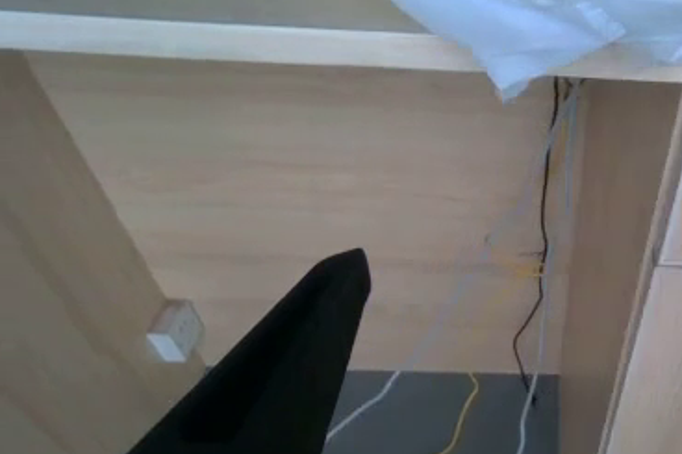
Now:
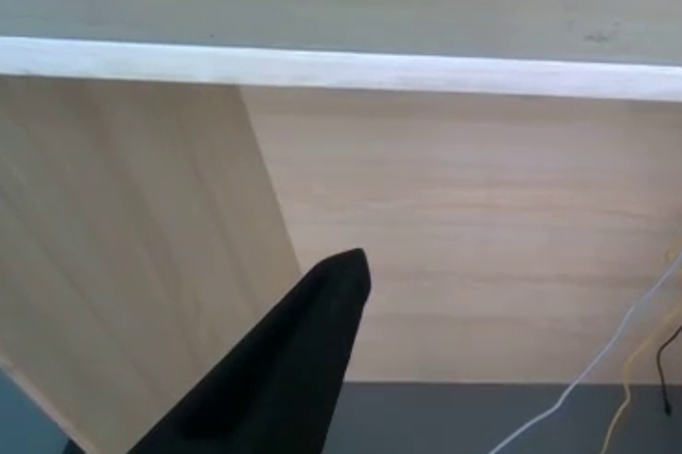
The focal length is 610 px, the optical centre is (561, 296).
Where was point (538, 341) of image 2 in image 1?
[395, 327]
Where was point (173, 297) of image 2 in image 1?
out of view
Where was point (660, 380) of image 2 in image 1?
[519, 369]
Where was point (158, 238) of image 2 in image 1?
out of view
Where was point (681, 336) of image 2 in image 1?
[534, 324]
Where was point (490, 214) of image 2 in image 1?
[311, 196]
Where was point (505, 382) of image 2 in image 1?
[371, 368]
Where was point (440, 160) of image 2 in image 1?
[247, 141]
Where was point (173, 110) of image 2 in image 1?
out of view
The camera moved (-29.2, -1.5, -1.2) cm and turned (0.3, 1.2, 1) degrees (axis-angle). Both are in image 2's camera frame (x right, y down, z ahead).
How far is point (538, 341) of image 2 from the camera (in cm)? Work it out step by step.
Match in image 1: (395, 327)
Lens distortion: small
With the camera's turn undone = (395, 327) rotated by (-0.3, -1.2, -1) degrees = (382, 333)
Shift in x = 382 - 538 = -156 px
Pixels from centre = 382 - 561 = -179 px
Depth = (focal length * move right - pixels from centre * move ahead) / shift = (610 * (-29.2) - (-179) * (-1.2)) / (-156) = (-17812 - 214.8) / (-156) = -18026.8 / (-156) = 115.6 cm
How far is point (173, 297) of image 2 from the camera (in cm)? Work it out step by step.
Match in image 1: out of view, so can't triangulate
Depth ≈ 66.4 cm
